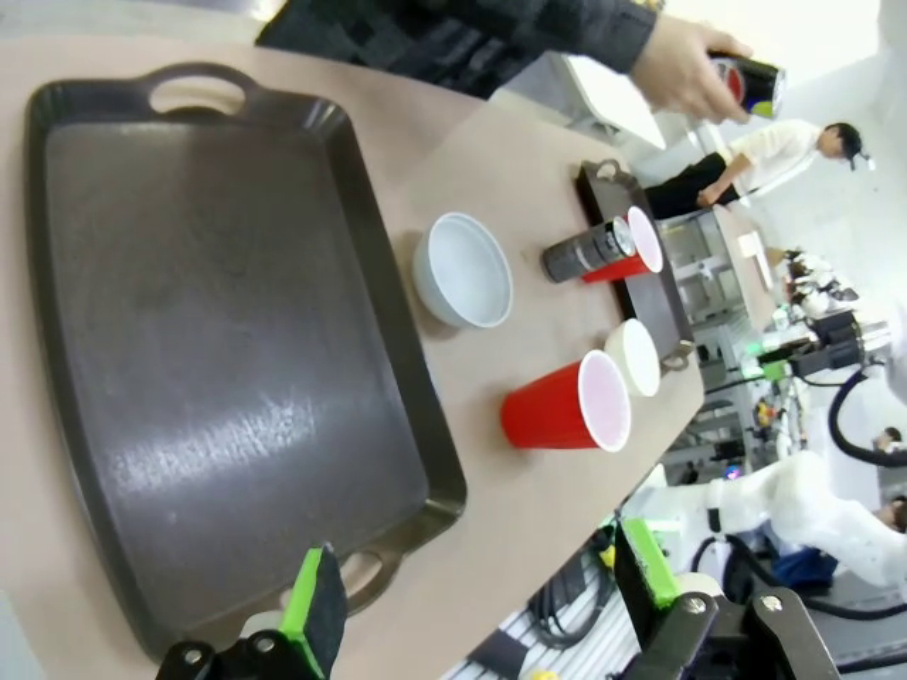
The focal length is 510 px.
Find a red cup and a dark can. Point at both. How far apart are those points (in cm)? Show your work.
Red cup: pixel (574, 407), depth ≈ 45.9 cm
Dark can: pixel (605, 244), depth ≈ 59.9 cm
Gap in the image plane ≈ 19.8 cm
Depth gap = 59.9 - 45.9 = 14.0 cm
Straight-line distance = √(gap in the image plane² + depth gap²) = √(19.8² + 14.0²) = 24.2 cm
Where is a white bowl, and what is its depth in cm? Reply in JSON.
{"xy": [461, 269], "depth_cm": 51.3}
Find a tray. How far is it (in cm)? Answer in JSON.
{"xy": [247, 400], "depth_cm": 34.0}
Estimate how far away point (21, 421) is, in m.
0.22
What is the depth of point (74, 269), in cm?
26.3
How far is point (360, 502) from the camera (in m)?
0.39
